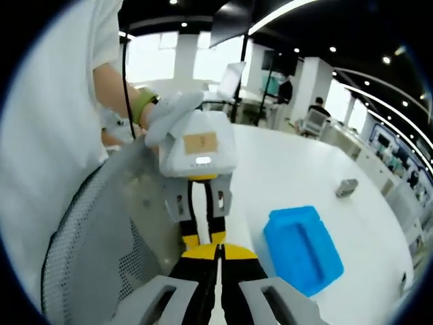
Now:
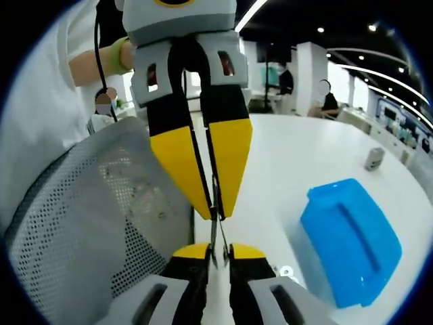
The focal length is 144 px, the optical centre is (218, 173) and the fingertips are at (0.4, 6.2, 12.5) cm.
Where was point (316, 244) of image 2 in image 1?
[272, 251]
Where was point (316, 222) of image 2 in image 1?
[275, 236]
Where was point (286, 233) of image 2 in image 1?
[252, 240]
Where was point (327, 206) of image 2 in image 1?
[286, 224]
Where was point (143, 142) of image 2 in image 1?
[153, 159]
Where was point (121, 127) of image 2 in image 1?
[137, 144]
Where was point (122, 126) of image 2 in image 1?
[138, 143]
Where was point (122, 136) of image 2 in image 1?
[139, 151]
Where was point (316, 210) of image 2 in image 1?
[274, 227]
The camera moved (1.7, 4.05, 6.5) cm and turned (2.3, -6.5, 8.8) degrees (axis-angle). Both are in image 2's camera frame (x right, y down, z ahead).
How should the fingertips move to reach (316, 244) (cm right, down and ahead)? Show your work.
Match in image 1: (272, 251)
Lens distortion: too large to triangulate
Depth by eye ~ 13.3 cm
Right of the camera ~ 12.4 cm
Down from the camera ~ 8.9 cm
Offset = (right, down, depth) - fingertips = (12.4, 8.9, 13.3) - (0.4, 6.2, 12.5) = (12.0, 2.7, 0.8) cm
Between the fingers? no
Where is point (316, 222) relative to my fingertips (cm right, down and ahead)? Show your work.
Match in image 1: (275, 236)
Lens distortion: too large to triangulate
Depth by eye ~ 13.7 cm
Right of the camera ~ 12.0 cm
Down from the camera ~ 6.0 cm
Offset = (right, down, depth) - fingertips = (12.0, 6.0, 13.7) - (0.4, 6.2, 12.5) = (11.6, -0.2, 1.2) cm
Between the fingers? no
